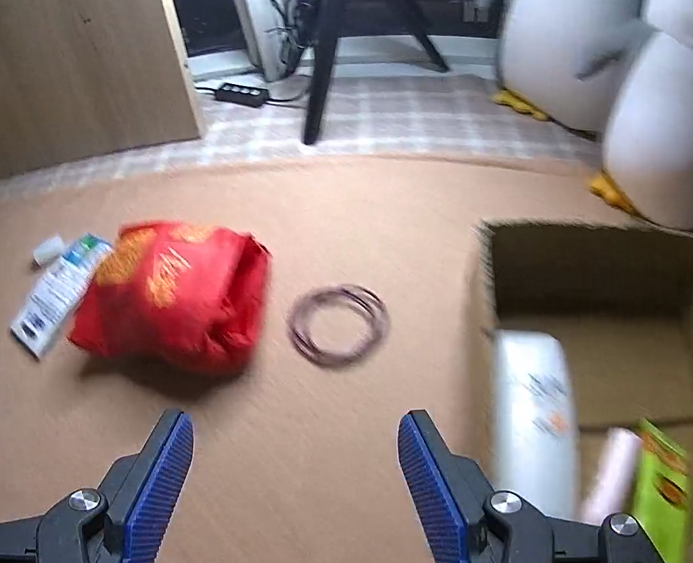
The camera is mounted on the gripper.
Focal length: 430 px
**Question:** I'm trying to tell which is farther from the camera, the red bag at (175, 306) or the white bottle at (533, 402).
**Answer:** the red bag

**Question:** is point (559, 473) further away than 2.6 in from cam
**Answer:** yep

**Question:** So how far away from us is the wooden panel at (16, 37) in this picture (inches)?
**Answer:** roughly 11.3 in

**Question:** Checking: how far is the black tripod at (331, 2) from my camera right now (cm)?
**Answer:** roughly 29.9 cm

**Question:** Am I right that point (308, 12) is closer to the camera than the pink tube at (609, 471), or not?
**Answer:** nope

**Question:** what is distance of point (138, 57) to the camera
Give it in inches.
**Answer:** roughly 12.7 in

